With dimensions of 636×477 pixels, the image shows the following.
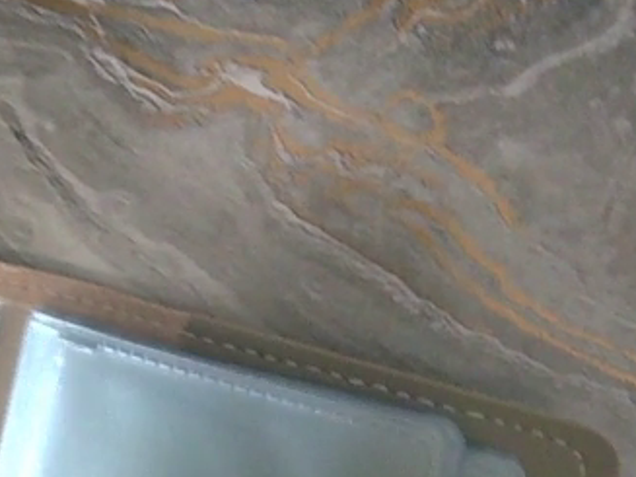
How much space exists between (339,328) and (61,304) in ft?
0.14

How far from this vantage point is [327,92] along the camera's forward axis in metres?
0.11

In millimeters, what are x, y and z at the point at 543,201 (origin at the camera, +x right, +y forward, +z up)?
(32, 113, 5)

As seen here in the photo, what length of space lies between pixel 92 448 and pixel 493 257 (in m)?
0.06

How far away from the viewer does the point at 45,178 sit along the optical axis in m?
0.12

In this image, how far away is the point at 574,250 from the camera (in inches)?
4.44

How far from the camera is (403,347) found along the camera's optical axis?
0.371ft

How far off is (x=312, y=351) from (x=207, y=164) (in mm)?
32

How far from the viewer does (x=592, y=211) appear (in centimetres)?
11.3

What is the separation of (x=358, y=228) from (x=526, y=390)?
1.30 inches

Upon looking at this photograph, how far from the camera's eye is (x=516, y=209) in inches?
4.45

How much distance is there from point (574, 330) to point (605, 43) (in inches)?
1.59

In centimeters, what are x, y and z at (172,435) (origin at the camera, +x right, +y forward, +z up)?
(-2.0, 10.3, -2.7)

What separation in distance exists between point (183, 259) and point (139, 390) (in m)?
0.02

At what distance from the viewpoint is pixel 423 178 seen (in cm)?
11.4

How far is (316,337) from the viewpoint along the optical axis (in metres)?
0.11

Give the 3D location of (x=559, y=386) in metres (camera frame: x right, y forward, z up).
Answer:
(0.034, 0.112, -0.021)

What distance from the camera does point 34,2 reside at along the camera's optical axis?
4.57 inches
